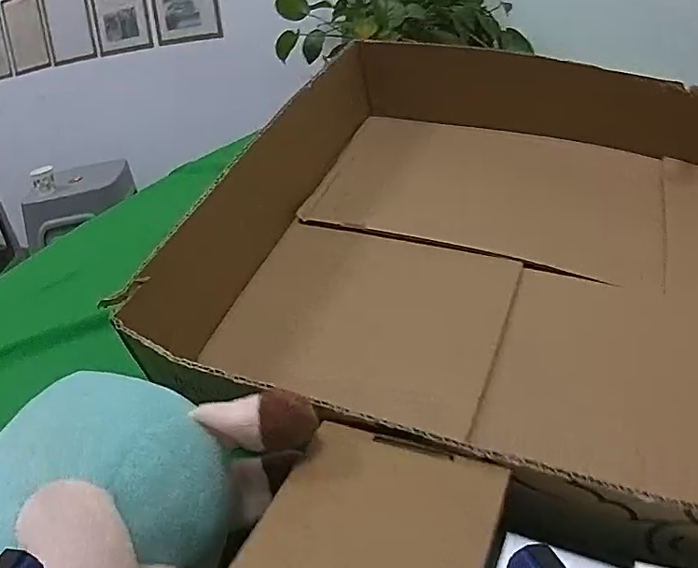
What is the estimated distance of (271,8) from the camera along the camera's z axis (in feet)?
5.08

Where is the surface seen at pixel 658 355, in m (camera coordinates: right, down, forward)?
(0.218, 0.041, 0.358)

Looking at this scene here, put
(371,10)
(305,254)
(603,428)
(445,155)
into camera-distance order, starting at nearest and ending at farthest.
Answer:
(603,428), (305,254), (445,155), (371,10)

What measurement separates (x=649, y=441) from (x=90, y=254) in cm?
54.8

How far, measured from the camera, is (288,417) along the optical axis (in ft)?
0.74

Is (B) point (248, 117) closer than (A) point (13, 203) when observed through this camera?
Yes

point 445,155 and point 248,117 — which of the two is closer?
point 445,155

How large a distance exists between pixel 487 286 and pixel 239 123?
1.53m

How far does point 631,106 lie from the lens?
0.53m

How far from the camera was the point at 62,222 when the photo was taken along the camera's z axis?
5.546 feet

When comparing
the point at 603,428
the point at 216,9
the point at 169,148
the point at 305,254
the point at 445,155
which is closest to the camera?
the point at 603,428

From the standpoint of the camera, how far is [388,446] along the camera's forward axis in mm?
236

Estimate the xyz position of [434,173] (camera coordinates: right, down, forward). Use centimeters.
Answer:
(8.2, -10.6, 53.6)

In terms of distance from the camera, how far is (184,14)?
1.66 meters

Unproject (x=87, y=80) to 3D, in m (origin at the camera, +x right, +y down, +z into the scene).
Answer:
(-0.953, -0.811, 1.927)

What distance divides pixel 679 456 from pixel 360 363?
21.6 centimetres

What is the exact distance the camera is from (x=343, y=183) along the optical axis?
0.53 meters

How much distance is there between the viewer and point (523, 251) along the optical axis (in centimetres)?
44.5

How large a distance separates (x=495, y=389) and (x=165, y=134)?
1.82m

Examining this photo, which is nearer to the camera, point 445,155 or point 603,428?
point 603,428

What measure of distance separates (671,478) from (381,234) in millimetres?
291

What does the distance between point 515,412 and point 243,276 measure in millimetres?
224

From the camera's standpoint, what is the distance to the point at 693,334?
1.205 feet
